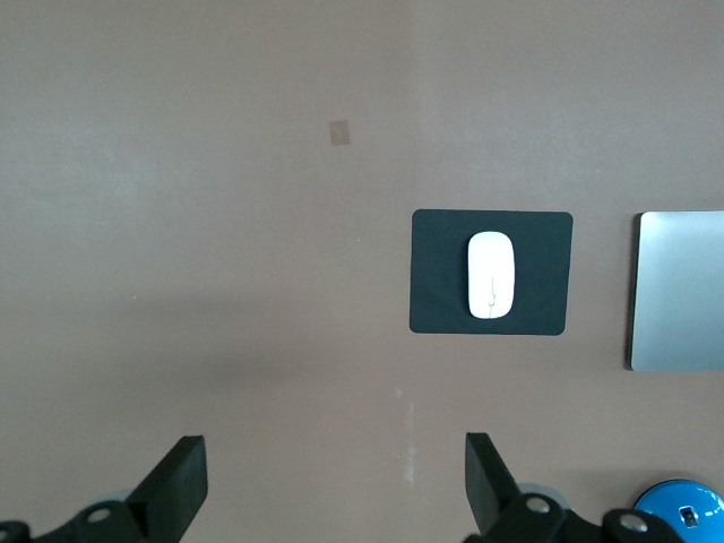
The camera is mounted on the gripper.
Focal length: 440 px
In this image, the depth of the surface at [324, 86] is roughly 0.538 m.
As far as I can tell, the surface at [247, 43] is 0.531 m from the camera.
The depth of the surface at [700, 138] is 0.543 m.
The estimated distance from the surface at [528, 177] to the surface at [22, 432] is 0.769 m.
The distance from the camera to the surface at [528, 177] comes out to 0.553 m.
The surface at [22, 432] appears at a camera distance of 0.607 m.
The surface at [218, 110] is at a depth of 0.542 m.
